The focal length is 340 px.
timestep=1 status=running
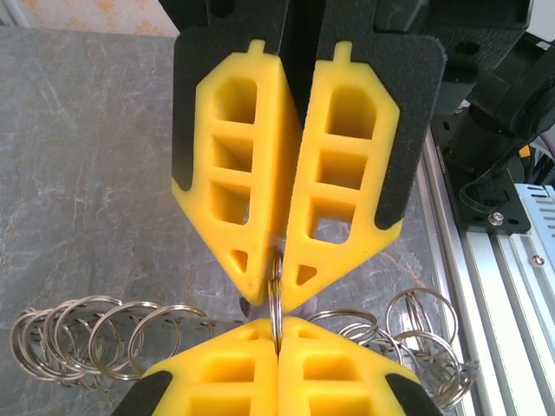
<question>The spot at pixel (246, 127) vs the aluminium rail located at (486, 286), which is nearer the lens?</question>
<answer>The spot at pixel (246, 127).</answer>
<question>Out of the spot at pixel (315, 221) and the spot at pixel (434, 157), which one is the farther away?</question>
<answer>The spot at pixel (434, 157).</answer>
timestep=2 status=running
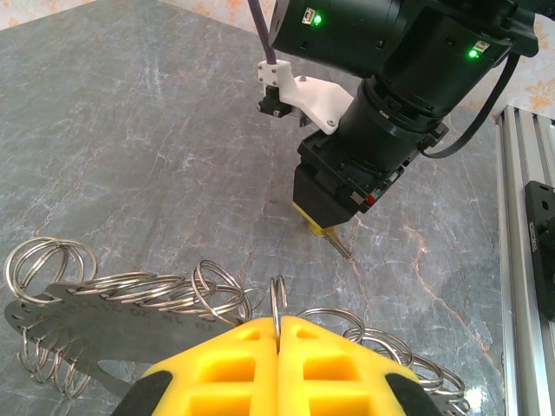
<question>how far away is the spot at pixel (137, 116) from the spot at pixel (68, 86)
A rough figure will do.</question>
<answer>~104 mm.</answer>
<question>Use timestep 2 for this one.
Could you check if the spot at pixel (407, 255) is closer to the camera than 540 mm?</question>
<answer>Yes.</answer>
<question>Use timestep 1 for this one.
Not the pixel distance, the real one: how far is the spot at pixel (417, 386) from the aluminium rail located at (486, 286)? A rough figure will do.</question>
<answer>~300 mm.</answer>
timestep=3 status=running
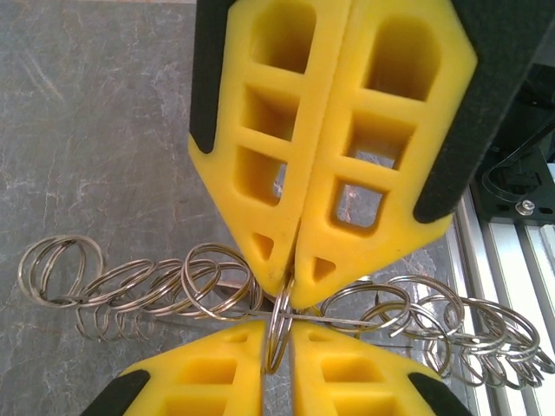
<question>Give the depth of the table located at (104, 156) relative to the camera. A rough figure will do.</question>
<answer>~348 mm.</answer>
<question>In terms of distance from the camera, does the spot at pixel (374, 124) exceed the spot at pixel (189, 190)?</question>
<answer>No.</answer>
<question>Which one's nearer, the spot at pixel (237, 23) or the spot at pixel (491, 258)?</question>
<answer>The spot at pixel (237, 23).</answer>
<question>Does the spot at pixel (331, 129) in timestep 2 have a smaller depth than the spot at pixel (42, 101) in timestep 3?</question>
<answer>Yes.</answer>
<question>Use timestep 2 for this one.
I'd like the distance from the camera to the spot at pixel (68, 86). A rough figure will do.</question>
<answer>~419 mm.</answer>
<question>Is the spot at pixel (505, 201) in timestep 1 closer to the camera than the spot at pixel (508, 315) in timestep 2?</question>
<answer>No.</answer>
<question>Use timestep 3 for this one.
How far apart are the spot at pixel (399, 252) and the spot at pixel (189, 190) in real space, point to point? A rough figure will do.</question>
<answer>~279 mm.</answer>
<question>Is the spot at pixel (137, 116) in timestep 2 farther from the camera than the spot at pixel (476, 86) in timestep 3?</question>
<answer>Yes.</answer>
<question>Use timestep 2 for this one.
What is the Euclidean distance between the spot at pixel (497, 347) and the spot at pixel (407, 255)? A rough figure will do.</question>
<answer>~101 mm.</answer>
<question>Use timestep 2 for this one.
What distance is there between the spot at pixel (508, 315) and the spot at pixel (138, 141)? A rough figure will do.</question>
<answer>~401 mm.</answer>
